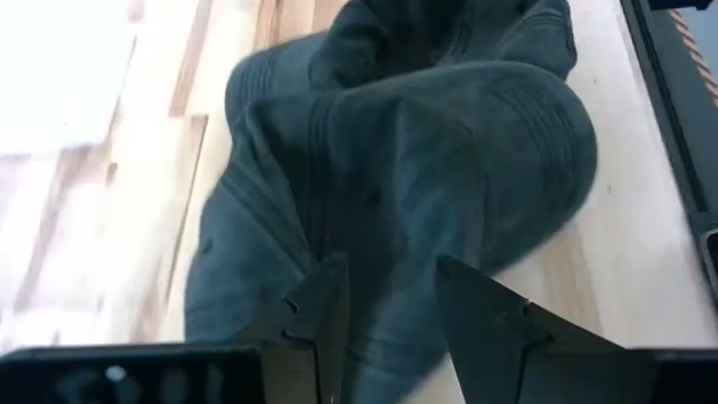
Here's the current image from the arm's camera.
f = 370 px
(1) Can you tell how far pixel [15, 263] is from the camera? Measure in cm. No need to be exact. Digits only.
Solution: 32
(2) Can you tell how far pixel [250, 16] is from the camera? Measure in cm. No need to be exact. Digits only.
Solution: 43
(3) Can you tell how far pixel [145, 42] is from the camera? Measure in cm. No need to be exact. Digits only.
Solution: 42
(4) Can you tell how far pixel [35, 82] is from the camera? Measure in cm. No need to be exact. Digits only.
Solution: 40
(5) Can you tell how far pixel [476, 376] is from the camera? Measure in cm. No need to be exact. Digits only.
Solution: 8
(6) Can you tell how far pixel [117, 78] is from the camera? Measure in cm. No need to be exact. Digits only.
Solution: 40
